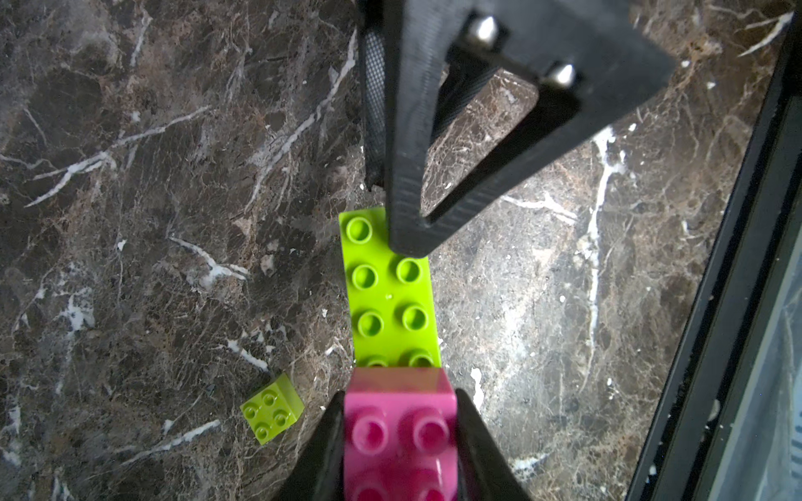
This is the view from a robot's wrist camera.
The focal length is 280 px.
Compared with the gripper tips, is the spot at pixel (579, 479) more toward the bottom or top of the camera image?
Bottom

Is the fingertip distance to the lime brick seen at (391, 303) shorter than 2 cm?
No

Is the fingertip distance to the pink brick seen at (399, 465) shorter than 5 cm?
Yes

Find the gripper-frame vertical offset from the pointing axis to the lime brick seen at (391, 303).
Up: 2.3 cm

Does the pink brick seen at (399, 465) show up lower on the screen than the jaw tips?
Yes

